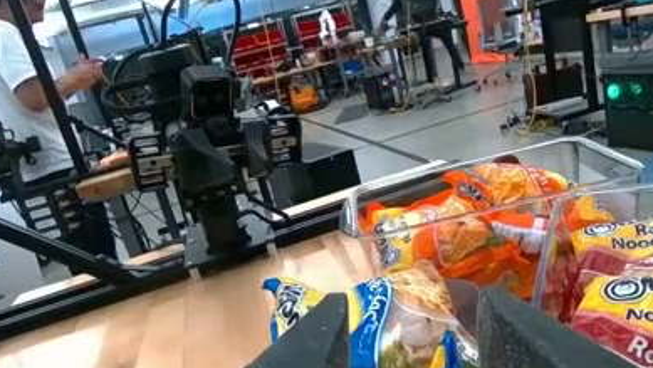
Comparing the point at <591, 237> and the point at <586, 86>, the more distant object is the point at <586, 86>.
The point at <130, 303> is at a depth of seven hundred forty-three millimetres.
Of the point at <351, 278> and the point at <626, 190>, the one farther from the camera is the point at <351, 278>.
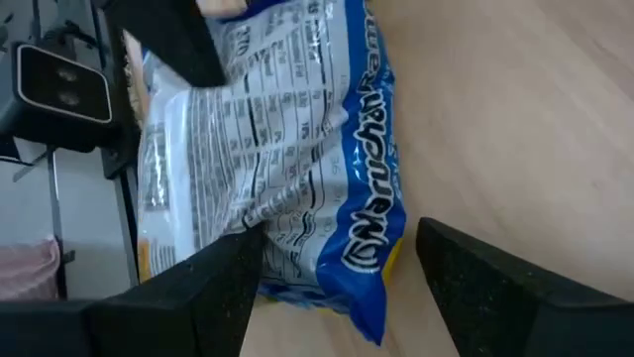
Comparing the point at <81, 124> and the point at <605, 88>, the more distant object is the point at <81, 124>.
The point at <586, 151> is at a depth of ninety-nine millimetres.
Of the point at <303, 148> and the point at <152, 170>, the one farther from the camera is the point at <152, 170>.
